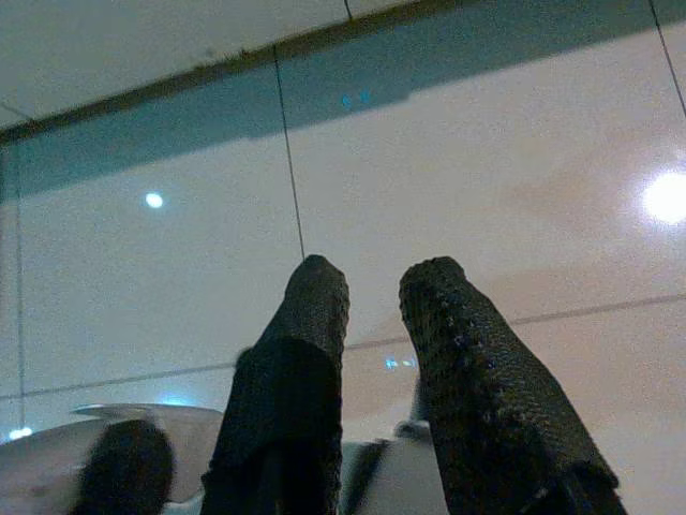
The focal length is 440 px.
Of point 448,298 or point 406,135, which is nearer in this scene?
point 448,298

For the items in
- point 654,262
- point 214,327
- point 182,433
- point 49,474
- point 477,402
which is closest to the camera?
point 477,402

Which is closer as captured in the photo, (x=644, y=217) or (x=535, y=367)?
(x=535, y=367)

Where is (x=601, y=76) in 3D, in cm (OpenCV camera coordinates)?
(37.3, -25.3, 62.4)

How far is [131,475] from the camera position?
0.30 m

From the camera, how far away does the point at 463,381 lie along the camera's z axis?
2.55 inches

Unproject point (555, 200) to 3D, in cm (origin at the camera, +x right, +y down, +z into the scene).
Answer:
(30.0, -7.4, 61.2)

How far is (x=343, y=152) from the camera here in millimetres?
688

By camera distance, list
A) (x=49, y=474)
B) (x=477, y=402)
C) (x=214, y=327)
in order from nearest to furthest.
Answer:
(x=477, y=402)
(x=49, y=474)
(x=214, y=327)

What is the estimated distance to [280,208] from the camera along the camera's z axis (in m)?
0.70

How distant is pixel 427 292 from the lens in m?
0.09

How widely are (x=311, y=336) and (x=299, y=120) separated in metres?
0.69

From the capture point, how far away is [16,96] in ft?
2.61

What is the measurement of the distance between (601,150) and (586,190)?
0.06 m

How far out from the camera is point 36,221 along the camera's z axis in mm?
843

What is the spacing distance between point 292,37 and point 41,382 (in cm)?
74.4

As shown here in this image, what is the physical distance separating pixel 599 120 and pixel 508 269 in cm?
25.1

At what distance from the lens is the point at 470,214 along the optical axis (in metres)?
0.63

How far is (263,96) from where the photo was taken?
2.401 feet

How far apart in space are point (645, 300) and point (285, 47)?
0.66 metres

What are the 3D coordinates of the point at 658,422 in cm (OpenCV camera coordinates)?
(39.0, 21.0, 53.6)

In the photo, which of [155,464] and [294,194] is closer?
[155,464]

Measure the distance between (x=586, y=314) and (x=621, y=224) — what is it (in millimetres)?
133
